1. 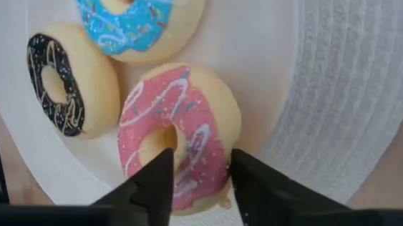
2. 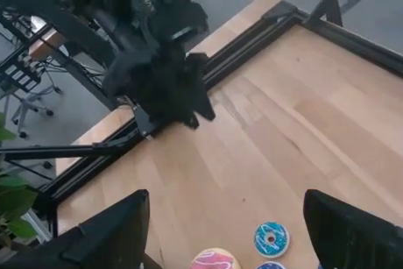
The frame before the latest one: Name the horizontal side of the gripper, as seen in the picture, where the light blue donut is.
left

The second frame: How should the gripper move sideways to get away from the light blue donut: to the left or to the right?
left

